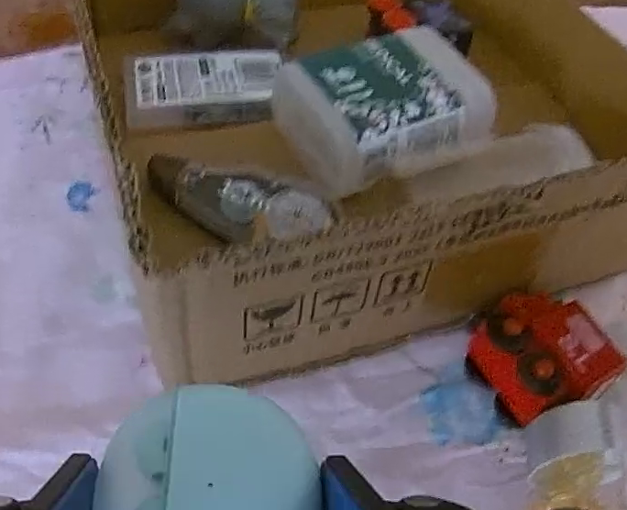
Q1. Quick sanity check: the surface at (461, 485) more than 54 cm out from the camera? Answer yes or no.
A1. no

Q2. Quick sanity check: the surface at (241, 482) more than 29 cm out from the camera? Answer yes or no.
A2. no

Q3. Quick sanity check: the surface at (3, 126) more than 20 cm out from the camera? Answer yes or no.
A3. yes

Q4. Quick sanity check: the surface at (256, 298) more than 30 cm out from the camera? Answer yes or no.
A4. no

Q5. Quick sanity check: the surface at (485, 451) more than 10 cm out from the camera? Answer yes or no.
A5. yes

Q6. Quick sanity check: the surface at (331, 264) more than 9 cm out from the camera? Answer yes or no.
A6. yes

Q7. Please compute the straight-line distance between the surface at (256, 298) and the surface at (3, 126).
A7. 20.9 cm

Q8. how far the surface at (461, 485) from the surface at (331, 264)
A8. 9.8 cm

